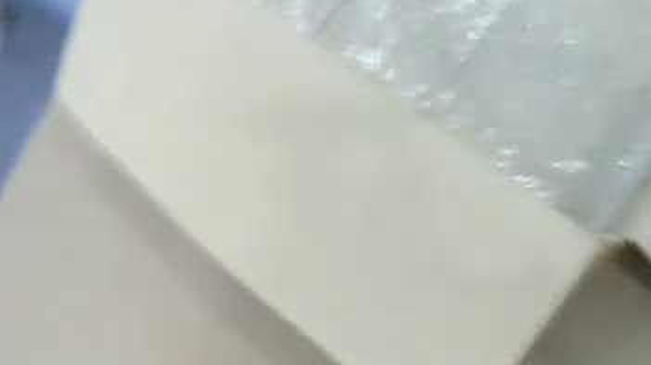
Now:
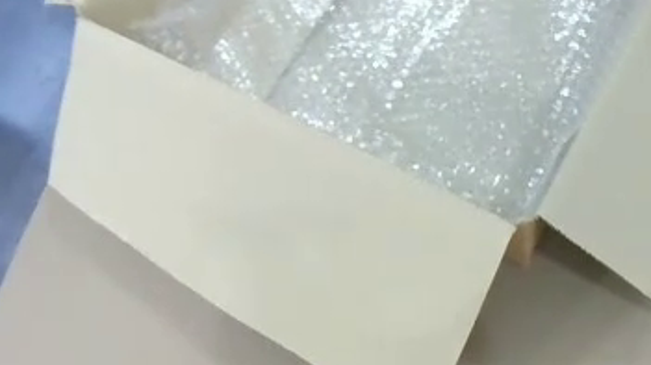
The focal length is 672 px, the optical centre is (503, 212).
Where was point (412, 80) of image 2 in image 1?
[492, 33]
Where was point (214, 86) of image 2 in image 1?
[257, 9]
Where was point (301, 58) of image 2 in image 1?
out of view
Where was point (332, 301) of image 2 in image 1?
[369, 289]
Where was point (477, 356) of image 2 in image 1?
out of view
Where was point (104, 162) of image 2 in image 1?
[123, 81]
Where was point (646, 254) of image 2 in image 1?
out of view
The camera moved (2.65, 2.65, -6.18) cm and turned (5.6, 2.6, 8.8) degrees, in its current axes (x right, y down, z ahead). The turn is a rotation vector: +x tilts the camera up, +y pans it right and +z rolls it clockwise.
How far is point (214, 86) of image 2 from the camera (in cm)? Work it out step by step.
In image 1: (257, 9)
Lens distortion: too large to triangulate
Depth by eye: about 36.1 cm
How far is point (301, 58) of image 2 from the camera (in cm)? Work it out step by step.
In image 1: out of view, so can't triangulate
Depth by eye: about 46.4 cm
